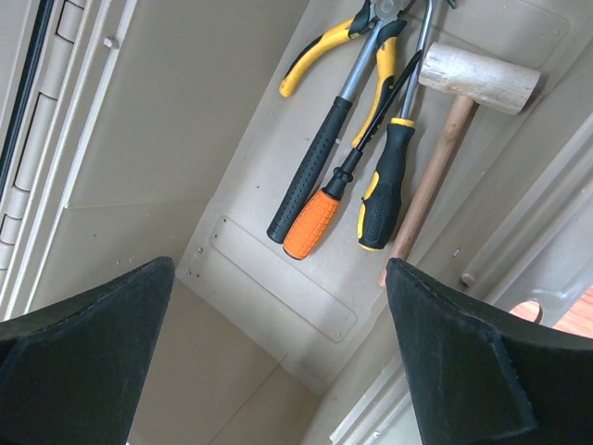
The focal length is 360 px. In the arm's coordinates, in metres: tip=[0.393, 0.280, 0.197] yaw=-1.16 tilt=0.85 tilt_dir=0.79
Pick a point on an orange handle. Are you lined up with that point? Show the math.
Orange handle: pixel (311, 222)
Going straight down, the gripper lands at: (356, 229)
Gap right in the picture ≈ -0.038 m
Gap up in the picture ≈ 0.002 m
Picture right, in the arm's axes = (cos(yaw), sin(yaw)) = (cos(-1.16), sin(-1.16)) = (0.399, -0.917)
Picture up, in the arm's axes = (-sin(yaw), cos(yaw)) = (0.917, 0.399)
Move = gap right × picture right + gap up × picture up = -0.038 × (0.399, -0.917) + 0.002 × (0.917, 0.399) = (-0.013, 0.036) m
Goal = tip + move = (0.393, 0.280) + (-0.013, 0.036) = (0.380, 0.316) m
Length of the move = √((-0.013)² + 0.036²) = 0.038 m
Lined up (within 0.02 m)? 0.038 ≥ 0.02, so no
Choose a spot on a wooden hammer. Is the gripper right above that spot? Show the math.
Wooden hammer: pixel (501, 85)
Going straight down, the gripper lands at: (356, 229)
Gap right in the picture ≈ 0.096 m
Gap up in the picture ≈ 0.099 m
Picture right, in the arm's axes = (cos(yaw), sin(yaw)) = (cos(-1.16), sin(-1.16)) = (0.399, -0.917)
Picture up, in the arm's axes = (-sin(yaw), cos(yaw)) = (0.917, 0.399)
Move = gap right × picture right + gap up × picture up = 0.096 × (0.399, -0.917) + 0.099 × (0.917, 0.399) = (0.129, -0.049) m
Goal = tip + move = (0.393, 0.280) + (0.129, -0.049) = (0.522, 0.231) m
Length of the move = √(0.129² + (-0.049)²) = 0.138 m
Lined up (within 0.02 m)? 0.138 ≥ 0.02, so no
